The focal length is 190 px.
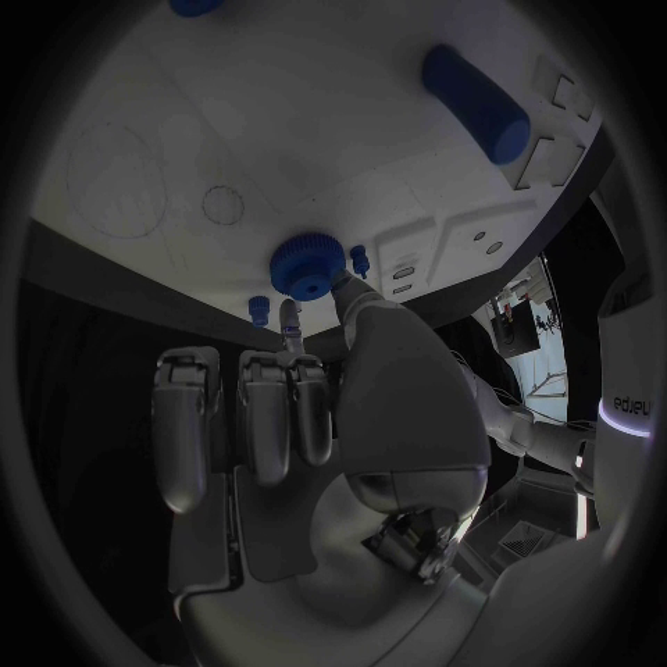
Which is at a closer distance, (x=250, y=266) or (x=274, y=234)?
(x=274, y=234)

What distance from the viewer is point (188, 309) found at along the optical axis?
164mm

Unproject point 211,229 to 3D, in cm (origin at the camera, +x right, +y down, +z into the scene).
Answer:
(-7.1, -5.0, 9.3)

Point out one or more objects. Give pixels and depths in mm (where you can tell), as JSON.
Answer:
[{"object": "knob", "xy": [310, 263], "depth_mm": 130}, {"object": "board", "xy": [167, 125]}]

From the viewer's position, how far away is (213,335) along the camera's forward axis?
243 millimetres

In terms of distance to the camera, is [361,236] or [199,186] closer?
[199,186]

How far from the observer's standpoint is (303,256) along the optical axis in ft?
0.41

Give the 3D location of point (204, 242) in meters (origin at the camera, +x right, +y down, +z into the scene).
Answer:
(-0.080, -0.046, 0.099)

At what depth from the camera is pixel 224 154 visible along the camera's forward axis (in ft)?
0.20

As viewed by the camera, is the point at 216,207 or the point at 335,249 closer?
the point at 216,207

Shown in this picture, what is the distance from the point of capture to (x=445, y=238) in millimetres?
142

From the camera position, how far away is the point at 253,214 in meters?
0.10

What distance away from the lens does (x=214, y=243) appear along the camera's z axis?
103 millimetres

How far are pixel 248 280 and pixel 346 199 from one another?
0.10m

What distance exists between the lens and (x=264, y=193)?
0.240 ft

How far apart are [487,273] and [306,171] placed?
0.32 m

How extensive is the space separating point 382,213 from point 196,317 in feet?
0.69

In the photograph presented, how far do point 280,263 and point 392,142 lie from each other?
9.1 cm
